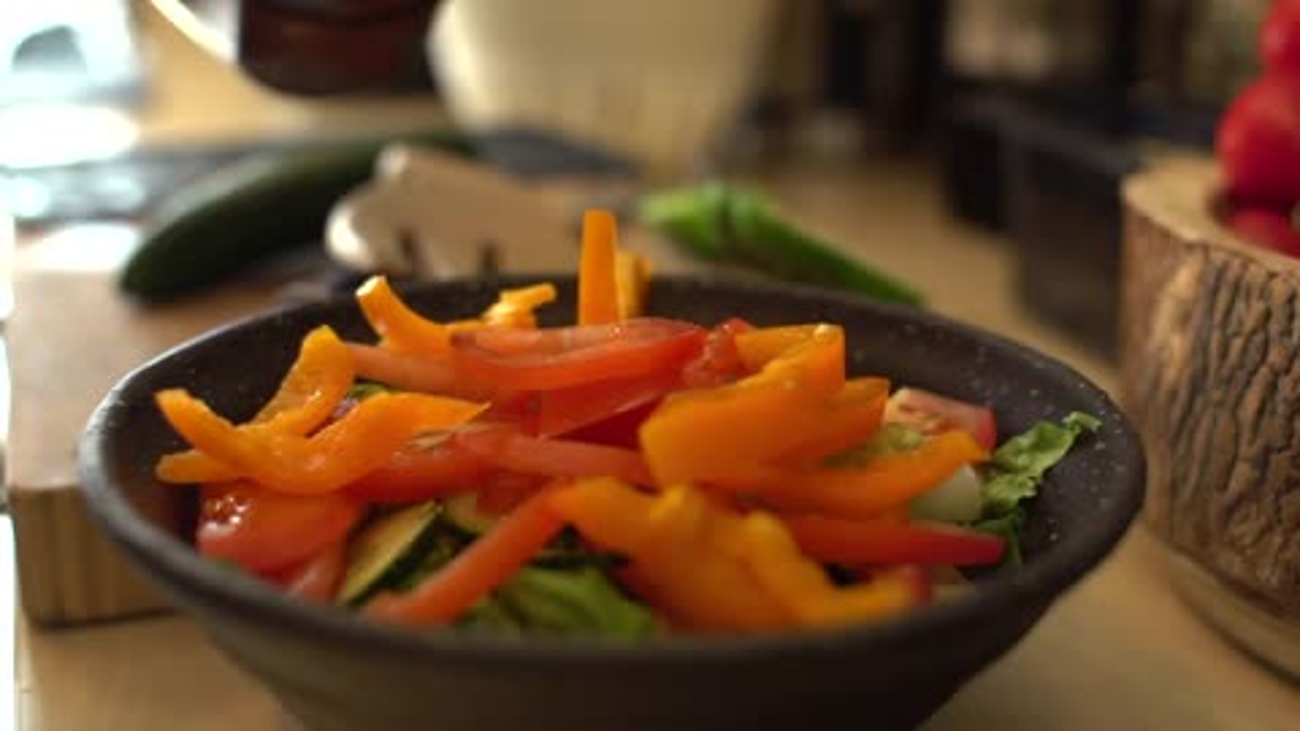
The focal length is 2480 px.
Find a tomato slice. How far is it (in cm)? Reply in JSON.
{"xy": [575, 353], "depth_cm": 55.1}
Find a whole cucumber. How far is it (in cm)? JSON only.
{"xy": [250, 215], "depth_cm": 83.3}
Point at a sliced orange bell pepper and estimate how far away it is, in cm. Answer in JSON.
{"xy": [719, 561], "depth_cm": 49.2}
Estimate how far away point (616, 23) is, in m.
1.084
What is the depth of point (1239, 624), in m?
0.615
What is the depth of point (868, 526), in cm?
51.5
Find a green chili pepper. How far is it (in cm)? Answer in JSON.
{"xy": [762, 239], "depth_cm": 76.8}
